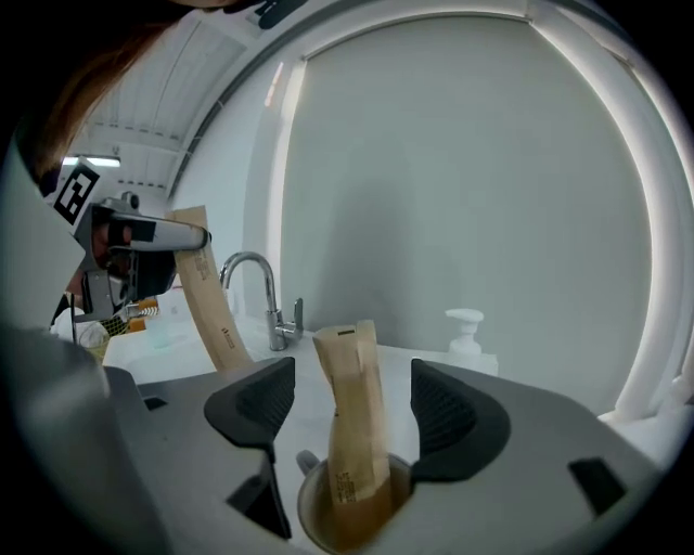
The depth at the surface at (318, 317) is 25.0 inches.
The z-distance from the camera to the surface at (388, 376) is 12.9 inches.
The distance from the camera to the surface at (367, 248) comes out to 20.7 inches.
Along the depth axis, the surface at (268, 203) lies beyond the surface at (258, 321) by 3.9 inches.
Comparing the surface at (472, 295) with the surface at (329, 207), the nearer to the camera is the surface at (472, 295).
The Euclidean distance from the surface at (258, 321) to the surface at (329, 207) measures 20.1 inches.
